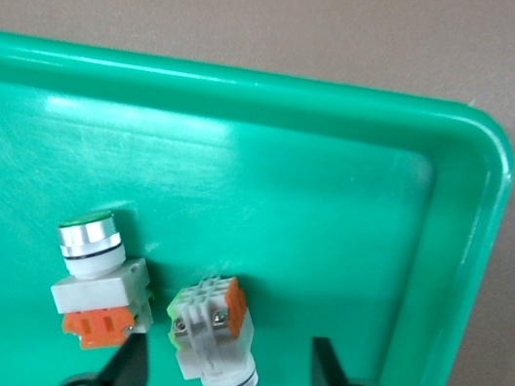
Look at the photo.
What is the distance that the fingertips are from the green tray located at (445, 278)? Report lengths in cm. 10.5cm
